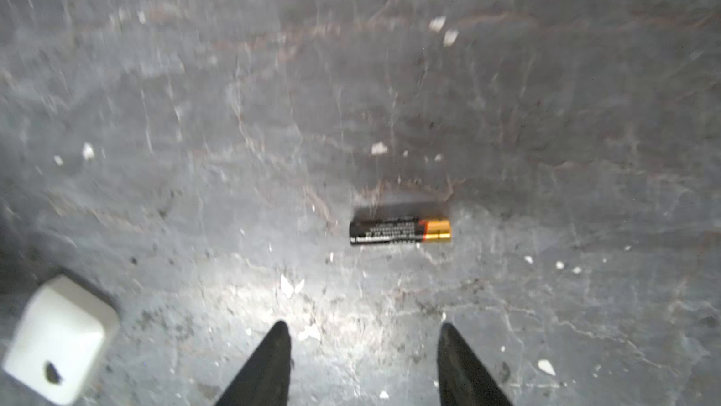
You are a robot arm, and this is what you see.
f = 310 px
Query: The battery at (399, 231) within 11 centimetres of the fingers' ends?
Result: yes
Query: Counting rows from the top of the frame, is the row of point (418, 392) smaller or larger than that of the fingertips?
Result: larger
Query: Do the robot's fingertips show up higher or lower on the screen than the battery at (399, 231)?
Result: lower
